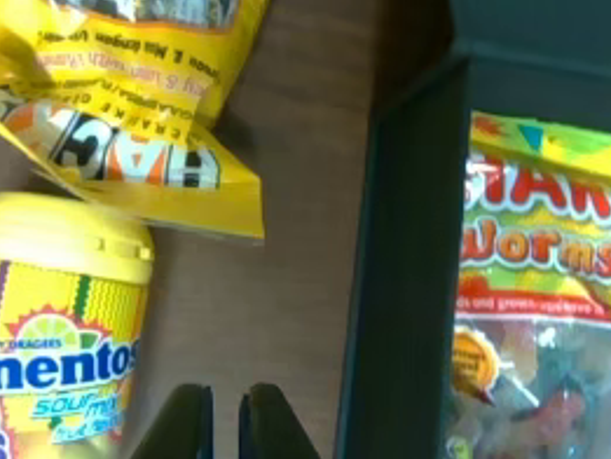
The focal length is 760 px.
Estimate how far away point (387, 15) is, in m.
0.294
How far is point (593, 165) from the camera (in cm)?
26.0
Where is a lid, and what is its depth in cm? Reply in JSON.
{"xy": [52, 233], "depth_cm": 21.1}
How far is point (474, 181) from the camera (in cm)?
24.9
